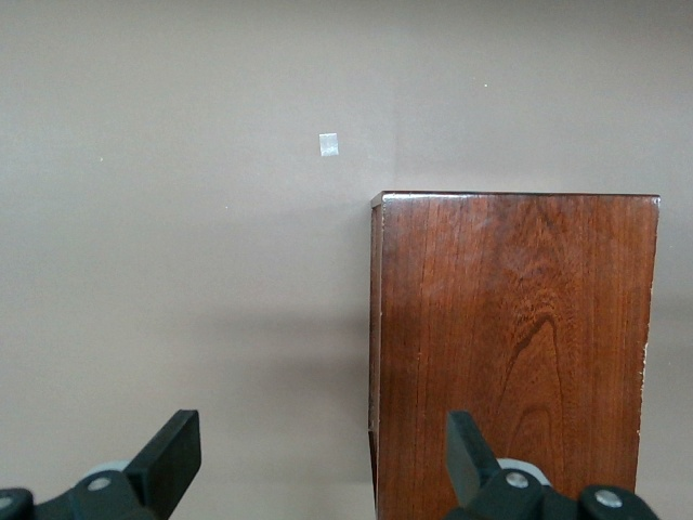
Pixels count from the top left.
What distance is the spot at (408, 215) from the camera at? 14.9 inches.
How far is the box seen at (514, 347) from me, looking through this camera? 15.6 inches.
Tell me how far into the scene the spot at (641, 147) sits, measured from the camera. 23.0 inches.
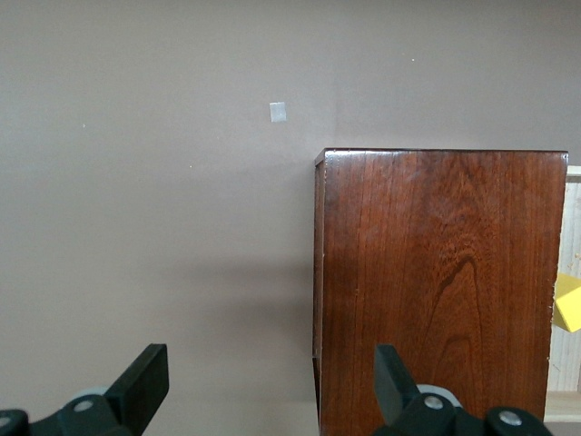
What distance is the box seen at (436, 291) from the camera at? 15.0 inches.
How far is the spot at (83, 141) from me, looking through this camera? 22.2 inches.
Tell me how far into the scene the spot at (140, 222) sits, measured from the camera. 22.8 inches.
